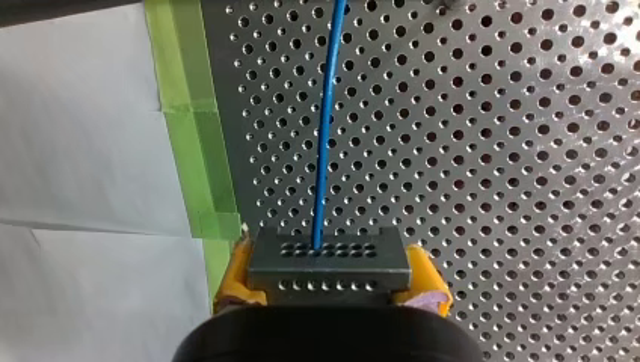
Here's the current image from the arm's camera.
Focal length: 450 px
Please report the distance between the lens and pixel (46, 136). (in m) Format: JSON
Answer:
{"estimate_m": 0.438}
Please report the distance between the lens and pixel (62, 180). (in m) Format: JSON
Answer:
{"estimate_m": 0.453}
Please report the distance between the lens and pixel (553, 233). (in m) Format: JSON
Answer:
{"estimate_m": 0.362}
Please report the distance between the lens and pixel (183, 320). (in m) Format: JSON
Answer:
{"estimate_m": 0.475}
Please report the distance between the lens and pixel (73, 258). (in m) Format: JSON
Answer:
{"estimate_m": 0.479}
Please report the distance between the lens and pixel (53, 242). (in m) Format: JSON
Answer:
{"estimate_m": 0.475}
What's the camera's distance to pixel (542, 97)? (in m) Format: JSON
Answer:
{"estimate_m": 0.332}
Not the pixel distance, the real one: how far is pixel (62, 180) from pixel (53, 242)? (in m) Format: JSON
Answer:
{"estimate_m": 0.071}
